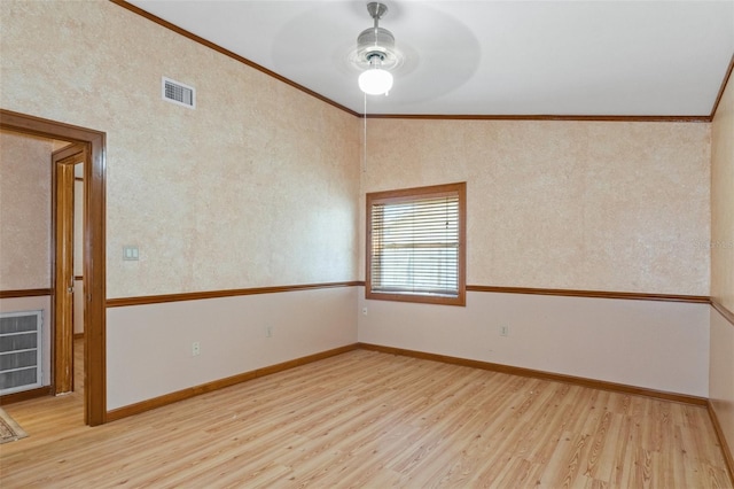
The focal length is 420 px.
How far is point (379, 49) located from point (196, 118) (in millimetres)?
1757

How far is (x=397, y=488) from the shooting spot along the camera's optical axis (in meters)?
2.38

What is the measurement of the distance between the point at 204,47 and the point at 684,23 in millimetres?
3660

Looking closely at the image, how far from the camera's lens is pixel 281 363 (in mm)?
4621

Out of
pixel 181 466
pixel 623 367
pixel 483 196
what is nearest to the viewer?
pixel 181 466

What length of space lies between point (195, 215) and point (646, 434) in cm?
403

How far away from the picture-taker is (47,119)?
2.87m

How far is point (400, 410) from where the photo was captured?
3.54 metres

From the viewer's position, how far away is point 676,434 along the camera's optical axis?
3148 millimetres

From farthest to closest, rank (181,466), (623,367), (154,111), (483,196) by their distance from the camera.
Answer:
1. (483,196)
2. (623,367)
3. (154,111)
4. (181,466)

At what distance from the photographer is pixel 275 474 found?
2.49 meters

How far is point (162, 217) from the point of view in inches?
139

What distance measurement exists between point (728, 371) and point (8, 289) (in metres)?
5.59

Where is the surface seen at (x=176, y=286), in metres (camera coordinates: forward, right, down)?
(3.63, -1.64, 0.36)

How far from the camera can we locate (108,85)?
3.18 metres

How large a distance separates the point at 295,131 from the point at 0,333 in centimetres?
331

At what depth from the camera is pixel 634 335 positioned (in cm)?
407

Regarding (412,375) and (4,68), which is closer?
(4,68)

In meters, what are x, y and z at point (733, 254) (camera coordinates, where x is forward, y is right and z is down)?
(2.65, 2.29, 0.06)

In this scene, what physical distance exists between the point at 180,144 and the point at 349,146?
2.43m

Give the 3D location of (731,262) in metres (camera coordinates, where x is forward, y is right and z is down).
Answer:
(2.72, 2.35, 0.11)

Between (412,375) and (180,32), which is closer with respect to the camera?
(180,32)

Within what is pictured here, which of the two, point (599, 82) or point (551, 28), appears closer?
point (551, 28)
